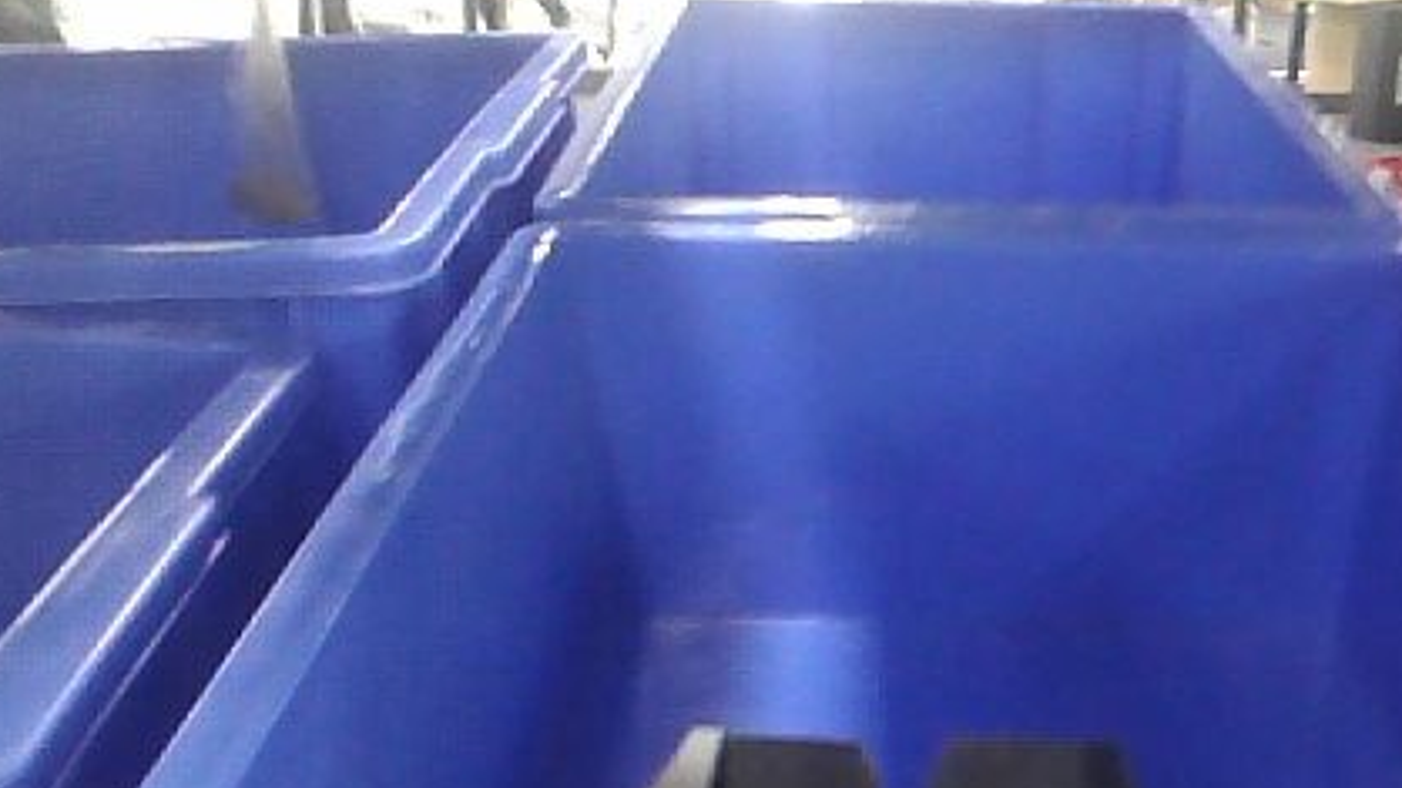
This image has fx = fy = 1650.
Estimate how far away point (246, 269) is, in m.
0.52
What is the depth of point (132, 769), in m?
0.37
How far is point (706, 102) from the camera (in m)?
1.05
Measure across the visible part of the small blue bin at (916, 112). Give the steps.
Real size ≈ 33.0 cm
Edges: (604, 105), (1311, 123)
Apparent size = sqrt((1311 - 604)^2 + (123 - 105)^2) = 707 px
